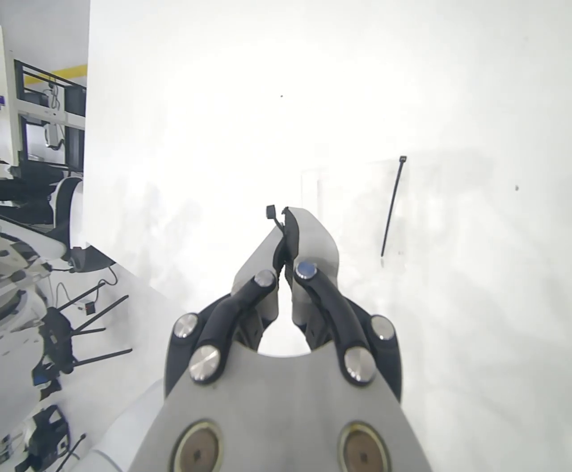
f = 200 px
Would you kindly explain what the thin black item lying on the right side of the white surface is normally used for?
It looks like a zip tie, which is normally used to bundle or fasten things such as cables together.

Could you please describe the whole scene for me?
A grey two-fingered gripper reaches over a bright white surface, with a small black item at its fingertips. A thin black zip tie lies on the surface to the right. On the left, past the edge of the surface, there is a cluttered background with frames, cables and other equipment.

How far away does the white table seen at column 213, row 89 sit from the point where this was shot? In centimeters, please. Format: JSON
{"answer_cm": 29.5}

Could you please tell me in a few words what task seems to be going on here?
Picking up zip ties

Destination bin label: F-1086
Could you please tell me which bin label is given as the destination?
The destination bin label is F-1086.

